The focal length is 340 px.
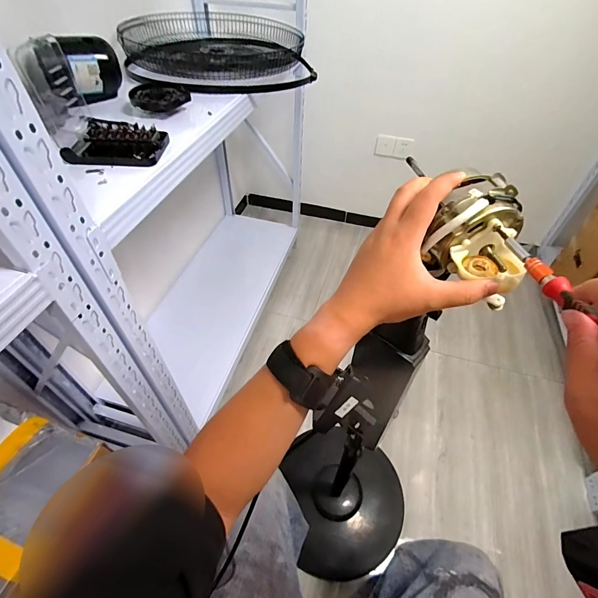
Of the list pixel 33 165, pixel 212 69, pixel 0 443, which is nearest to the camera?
pixel 33 165

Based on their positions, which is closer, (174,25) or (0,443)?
(0,443)

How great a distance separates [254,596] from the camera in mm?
492

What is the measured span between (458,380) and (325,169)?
1127 millimetres

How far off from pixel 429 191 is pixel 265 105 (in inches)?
71.98

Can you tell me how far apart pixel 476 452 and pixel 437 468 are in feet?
0.479

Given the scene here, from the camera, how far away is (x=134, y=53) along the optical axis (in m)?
0.958

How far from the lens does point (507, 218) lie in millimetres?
301

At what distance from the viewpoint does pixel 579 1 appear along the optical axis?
1.235 metres

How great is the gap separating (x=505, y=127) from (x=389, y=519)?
5.550ft

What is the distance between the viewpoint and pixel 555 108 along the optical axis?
4.715 feet

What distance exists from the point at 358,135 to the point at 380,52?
0.327 m

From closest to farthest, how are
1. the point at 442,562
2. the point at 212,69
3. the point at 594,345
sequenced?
the point at 594,345 → the point at 442,562 → the point at 212,69

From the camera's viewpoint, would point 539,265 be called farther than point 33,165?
No

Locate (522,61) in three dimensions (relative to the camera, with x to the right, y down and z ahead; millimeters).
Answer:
(922, -978, 1410)

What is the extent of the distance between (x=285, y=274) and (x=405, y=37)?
1.185 m

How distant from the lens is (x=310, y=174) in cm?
165.0

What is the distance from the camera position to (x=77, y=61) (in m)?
0.733

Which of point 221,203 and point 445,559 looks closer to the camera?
point 445,559

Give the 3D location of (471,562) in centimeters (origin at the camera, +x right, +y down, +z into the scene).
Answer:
(28.8, 44.1, 57.2)

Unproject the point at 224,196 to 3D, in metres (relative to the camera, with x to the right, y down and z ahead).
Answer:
(-0.387, -0.532, 1.780)

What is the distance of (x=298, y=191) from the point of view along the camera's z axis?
1.656 m

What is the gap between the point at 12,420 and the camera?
2.425 feet
